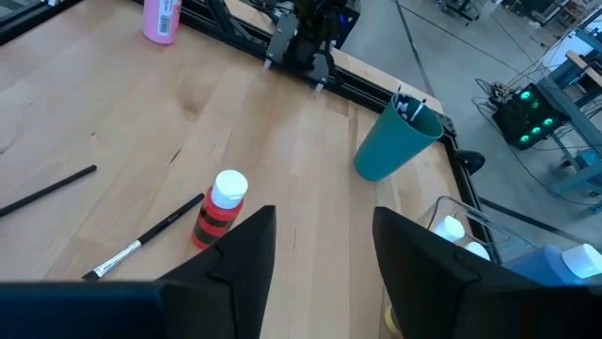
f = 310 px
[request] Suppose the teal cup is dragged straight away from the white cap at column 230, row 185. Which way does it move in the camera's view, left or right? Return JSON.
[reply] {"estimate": "right"}
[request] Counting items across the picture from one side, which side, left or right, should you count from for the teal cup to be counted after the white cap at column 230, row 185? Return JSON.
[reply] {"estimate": "left"}
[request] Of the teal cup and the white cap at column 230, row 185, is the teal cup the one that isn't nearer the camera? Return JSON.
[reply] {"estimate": "yes"}
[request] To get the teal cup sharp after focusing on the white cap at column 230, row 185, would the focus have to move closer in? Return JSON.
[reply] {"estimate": "no"}
